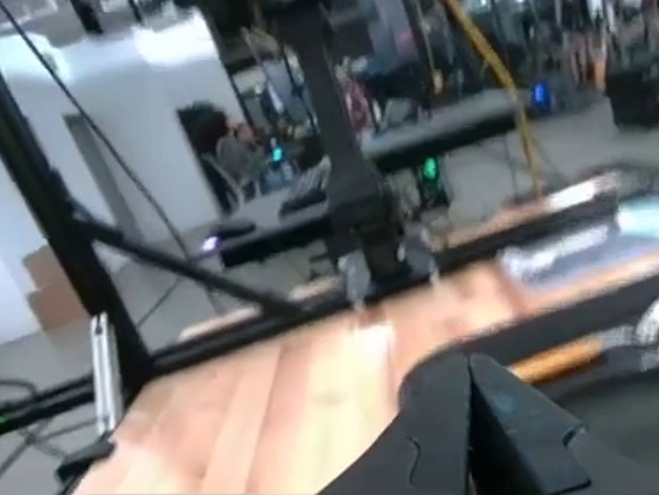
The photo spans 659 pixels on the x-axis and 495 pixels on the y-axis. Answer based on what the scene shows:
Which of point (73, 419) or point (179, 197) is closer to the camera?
point (73, 419)

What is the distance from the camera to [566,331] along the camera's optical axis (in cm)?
51.5

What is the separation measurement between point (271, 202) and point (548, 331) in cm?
103.5

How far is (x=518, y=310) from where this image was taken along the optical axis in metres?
0.606

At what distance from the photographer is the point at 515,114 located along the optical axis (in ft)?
3.945

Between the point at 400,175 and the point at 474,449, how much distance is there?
3.866 ft

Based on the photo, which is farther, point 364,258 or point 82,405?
point 82,405

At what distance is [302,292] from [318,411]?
0.381 metres

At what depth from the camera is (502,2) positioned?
5291mm

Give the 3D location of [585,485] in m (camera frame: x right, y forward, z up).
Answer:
(0.027, 0.056, -0.025)

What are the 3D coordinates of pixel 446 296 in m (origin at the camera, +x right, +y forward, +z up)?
(0.152, 0.723, -0.063)

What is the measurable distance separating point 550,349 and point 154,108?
202.26 inches

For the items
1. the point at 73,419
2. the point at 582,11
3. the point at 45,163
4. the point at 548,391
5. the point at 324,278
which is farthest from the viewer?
the point at 582,11

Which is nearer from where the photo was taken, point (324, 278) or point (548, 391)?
point (548, 391)

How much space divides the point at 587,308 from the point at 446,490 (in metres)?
0.520

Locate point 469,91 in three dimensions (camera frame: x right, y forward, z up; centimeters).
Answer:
(39.4, 157.7, 43.7)

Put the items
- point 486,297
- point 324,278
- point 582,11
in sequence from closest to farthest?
point 486,297, point 324,278, point 582,11

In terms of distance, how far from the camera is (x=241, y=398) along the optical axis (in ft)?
2.208

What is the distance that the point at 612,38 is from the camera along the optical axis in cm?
505.7

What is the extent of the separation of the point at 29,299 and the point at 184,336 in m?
5.377

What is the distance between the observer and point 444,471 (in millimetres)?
61

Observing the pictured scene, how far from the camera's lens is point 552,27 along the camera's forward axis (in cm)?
529.0

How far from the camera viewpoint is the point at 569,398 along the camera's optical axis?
1.384 ft
